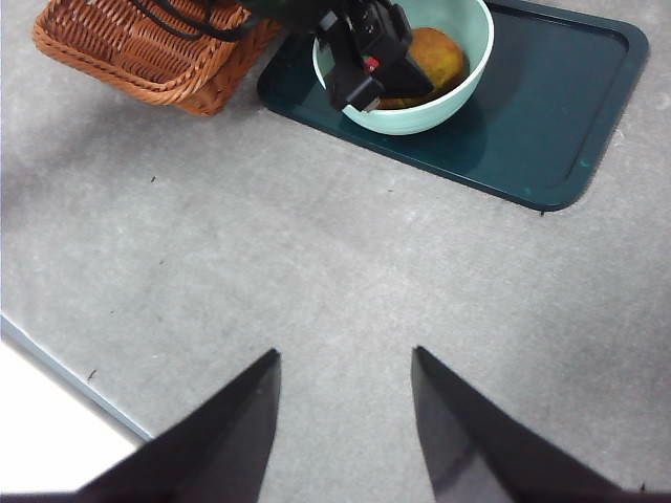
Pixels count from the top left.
From where the fingers are now, what move reaches the dark tray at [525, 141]? Give all three directions. Give it in cm. Answer in JSON. Use signs: + is left and down and forward.
=> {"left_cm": -12.7, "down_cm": -2.3, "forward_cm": 23.3}
How far must the end effector move forward until its tips are level with the bowl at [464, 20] (cm)? Answer in JSON.
=> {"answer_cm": 26.1}
State whether the bowl appears left or right of the gripper. Answer in JSON.
=> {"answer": "right"}
quick one: wrist camera frame, up or down for the fingers to point at the bowl
Answer in JSON.
=> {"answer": "up"}
